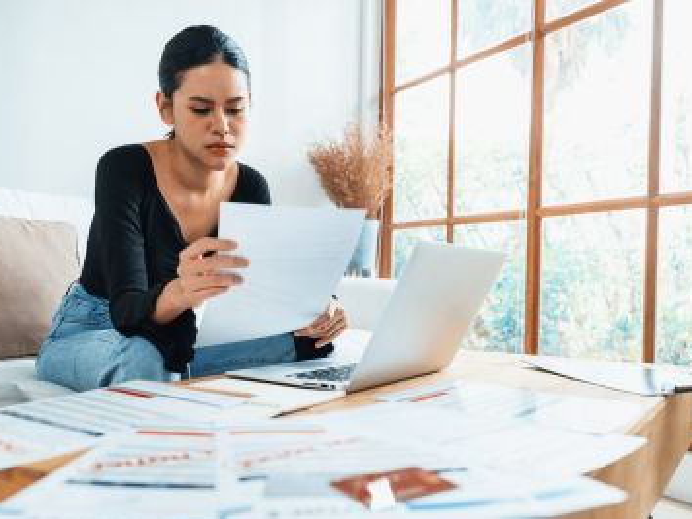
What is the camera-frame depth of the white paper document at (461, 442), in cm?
58.9
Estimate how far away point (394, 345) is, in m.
0.91
